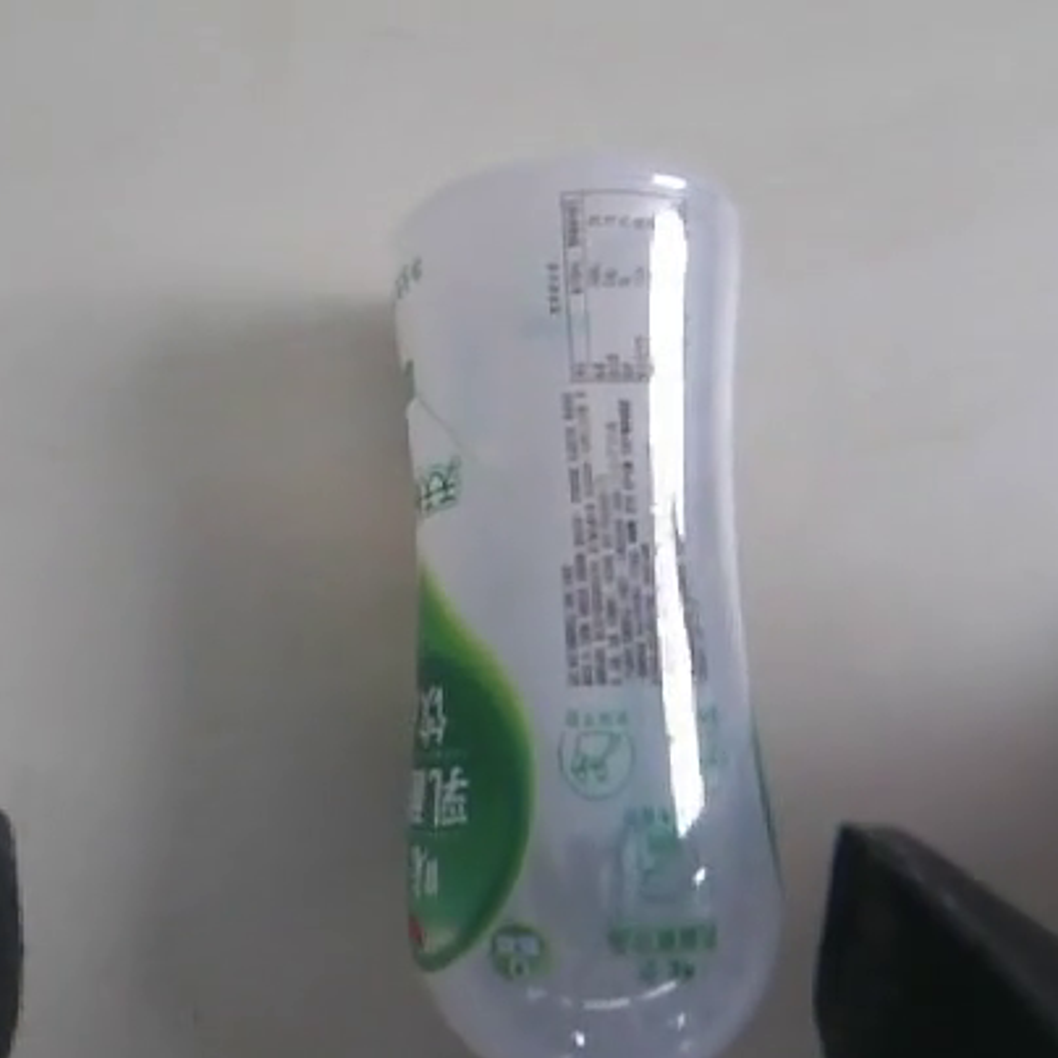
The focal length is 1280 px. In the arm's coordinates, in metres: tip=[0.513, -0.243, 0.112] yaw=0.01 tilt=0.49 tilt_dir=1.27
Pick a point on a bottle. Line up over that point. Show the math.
Bottle: at (590, 826)
Going straight down, the gripper lands at: (324, 805)
Error right in the image ≈ 0.034 m
Error up in the image ≈ 0.002 m
Image right, in the arm's axes = (cos(yaw), sin(yaw)) = (cos(0.01), sin(0.01)) = (1.000, 0.010)
Image up, in the arm's axes = (-sin(yaw), cos(yaw)) = (-0.010, 1.000)
Move = error right * image right + error up * image up = 0.034 * (1.000, 0.010) + 0.002 * (-0.010, 1.000) = (0.034, 0.002) m
Goal = tip + move = (0.513, -0.243) + (0.034, 0.002) = (0.547, -0.241) m
Distance to move = sqrt(0.034^2 + 0.002^2) = 0.034 m
Lined up to begin with (within 0.02 m)? 0.034 >= 0.02, so no
